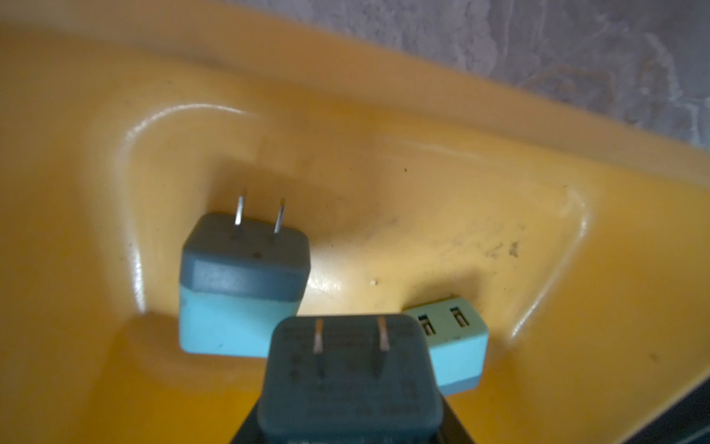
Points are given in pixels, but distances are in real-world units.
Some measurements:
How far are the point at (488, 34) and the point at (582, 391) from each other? They're about 16.7 centimetres apart.
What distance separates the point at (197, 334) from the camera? Its depth is about 9.4 centimetres.
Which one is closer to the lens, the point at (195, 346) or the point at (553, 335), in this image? The point at (195, 346), it seems.
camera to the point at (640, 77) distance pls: I'd estimate 11.5 centimetres.
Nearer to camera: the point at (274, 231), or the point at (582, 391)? The point at (274, 231) is closer to the camera.
